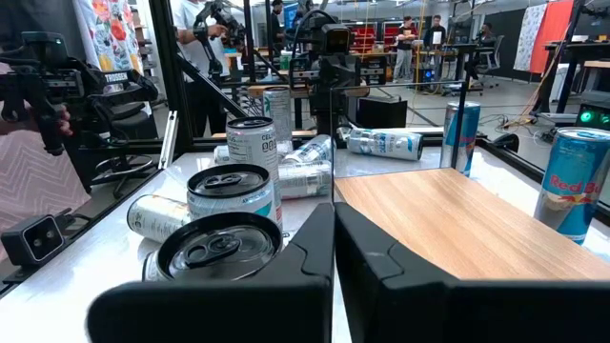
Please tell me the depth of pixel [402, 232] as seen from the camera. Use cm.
32.0
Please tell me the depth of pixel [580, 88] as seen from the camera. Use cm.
329.1
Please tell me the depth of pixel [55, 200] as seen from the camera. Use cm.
203.1
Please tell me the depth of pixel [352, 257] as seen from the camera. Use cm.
8.1
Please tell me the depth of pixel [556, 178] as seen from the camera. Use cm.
35.3
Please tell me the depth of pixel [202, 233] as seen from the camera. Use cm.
15.4
